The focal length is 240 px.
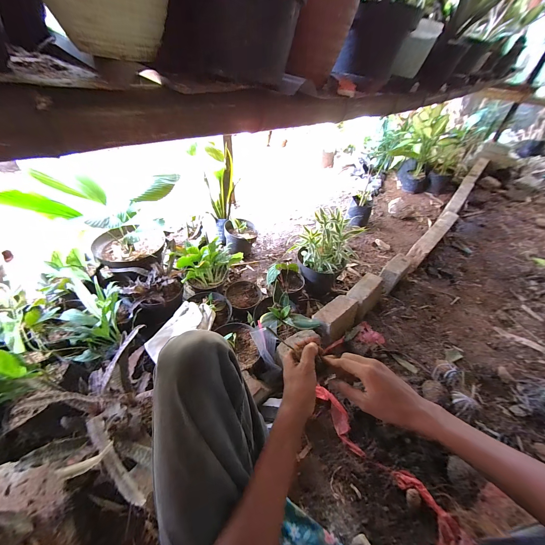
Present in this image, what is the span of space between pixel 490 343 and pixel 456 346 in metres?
0.164

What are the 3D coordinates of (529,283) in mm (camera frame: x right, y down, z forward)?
(1383, 60, 1276)

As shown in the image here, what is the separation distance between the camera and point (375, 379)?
34.9 centimetres

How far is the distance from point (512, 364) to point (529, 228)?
1328 millimetres

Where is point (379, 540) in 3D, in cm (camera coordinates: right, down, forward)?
(24.3, 60.8, 53.8)

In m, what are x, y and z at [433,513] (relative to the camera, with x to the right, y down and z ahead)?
(0.390, 0.583, 0.574)

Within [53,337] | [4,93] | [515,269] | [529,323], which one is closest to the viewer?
[4,93]

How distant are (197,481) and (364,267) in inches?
48.73

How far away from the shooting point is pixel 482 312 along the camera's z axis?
1130 millimetres

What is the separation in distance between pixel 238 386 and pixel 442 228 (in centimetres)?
153.8

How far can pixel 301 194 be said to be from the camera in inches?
75.30

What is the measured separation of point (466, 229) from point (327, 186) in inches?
43.63

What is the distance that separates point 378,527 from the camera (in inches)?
21.66

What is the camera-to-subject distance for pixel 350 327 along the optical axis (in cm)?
94.8

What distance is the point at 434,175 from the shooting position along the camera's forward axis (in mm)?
2029

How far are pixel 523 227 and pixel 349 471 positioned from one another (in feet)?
6.762

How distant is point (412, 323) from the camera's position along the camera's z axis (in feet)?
3.439

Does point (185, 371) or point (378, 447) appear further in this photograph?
point (378, 447)

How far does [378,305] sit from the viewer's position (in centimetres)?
107.0

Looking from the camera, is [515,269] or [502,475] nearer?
[502,475]

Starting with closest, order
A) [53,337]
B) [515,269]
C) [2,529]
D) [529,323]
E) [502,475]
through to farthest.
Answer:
[502,475] → [2,529] → [53,337] → [529,323] → [515,269]

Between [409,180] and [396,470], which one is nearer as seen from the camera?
[396,470]

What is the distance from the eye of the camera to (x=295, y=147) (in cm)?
263.3
